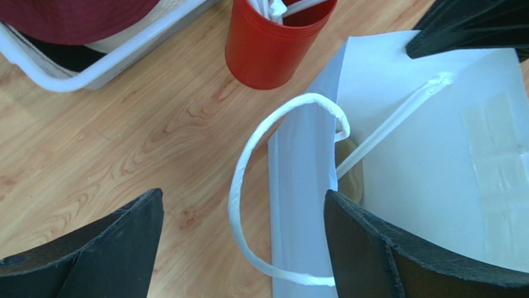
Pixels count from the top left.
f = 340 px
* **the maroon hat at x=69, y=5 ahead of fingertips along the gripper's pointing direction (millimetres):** 240
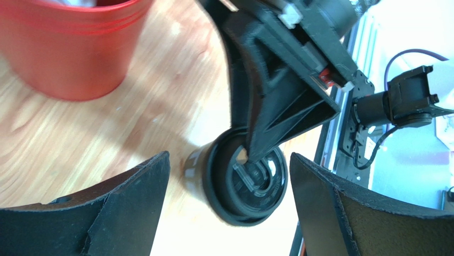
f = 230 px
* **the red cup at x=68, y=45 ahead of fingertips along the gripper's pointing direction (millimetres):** 41
